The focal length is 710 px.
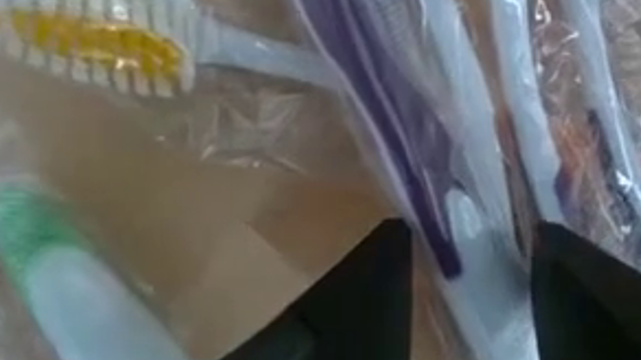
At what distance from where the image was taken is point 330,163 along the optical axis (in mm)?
118

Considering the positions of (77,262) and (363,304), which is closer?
(363,304)

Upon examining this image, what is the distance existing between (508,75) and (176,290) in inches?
2.54

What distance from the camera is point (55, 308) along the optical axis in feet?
0.34

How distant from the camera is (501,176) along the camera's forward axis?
0.12m

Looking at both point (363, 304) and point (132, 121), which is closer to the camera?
point (363, 304)

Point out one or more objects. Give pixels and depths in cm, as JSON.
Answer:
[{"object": "purple-and-white toothbrush", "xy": [361, 29], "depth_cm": 11.0}]

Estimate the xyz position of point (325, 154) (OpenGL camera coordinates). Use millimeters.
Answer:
(1, 4, -118)

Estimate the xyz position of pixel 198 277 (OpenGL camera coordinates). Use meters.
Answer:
(-0.018, -0.015, -0.115)

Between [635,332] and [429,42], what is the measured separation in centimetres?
6.0

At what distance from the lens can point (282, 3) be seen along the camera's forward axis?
0.370ft

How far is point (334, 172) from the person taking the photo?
0.388 ft

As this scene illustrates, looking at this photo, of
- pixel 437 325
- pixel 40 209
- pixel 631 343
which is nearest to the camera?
pixel 631 343

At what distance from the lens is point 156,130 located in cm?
11.0

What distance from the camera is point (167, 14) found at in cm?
10.5

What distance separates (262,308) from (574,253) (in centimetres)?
5.1

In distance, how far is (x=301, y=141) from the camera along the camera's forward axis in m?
0.12

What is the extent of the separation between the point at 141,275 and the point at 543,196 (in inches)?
2.65
